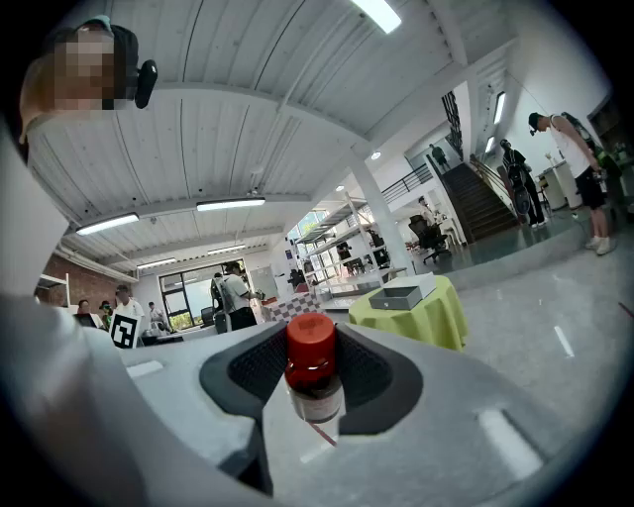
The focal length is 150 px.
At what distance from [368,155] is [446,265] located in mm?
2362

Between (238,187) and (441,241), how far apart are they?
422.2cm

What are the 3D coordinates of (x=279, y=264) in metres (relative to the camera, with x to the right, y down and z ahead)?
(-1.277, 0.556, 5.452)

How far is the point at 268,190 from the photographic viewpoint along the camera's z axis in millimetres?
2934

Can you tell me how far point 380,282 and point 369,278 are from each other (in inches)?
9.62

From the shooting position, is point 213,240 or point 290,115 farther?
point 213,240

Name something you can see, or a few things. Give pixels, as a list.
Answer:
- small bottle [313, 374]

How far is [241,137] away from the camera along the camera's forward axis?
5.057 feet

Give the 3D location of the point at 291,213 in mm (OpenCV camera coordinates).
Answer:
(-675, -1092, 4379)

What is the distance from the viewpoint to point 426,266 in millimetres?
2602

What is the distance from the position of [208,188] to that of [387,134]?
308.6cm

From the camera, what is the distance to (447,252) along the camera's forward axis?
8.519 feet

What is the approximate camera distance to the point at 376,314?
0.64 m

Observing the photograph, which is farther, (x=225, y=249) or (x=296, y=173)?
(x=225, y=249)

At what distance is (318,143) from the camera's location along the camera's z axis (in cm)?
210.5

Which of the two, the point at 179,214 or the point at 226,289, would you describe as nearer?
the point at 226,289

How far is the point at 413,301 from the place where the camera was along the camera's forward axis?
54.1 centimetres

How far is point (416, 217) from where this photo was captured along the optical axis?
3.08 metres
